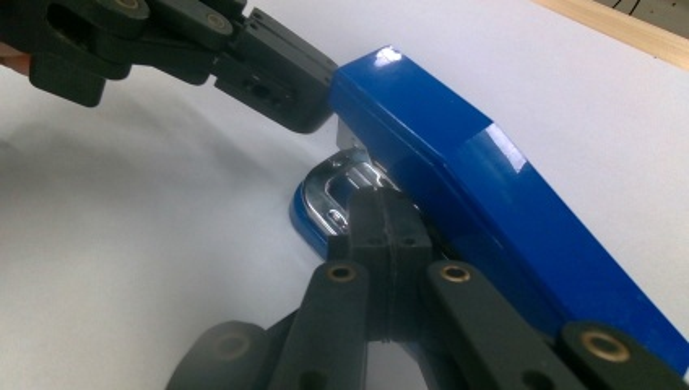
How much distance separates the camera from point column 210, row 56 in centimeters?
9.8 cm
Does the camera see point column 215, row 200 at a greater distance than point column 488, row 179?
yes
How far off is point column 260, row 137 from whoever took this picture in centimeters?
15.9 cm
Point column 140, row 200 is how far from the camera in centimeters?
13.6 cm
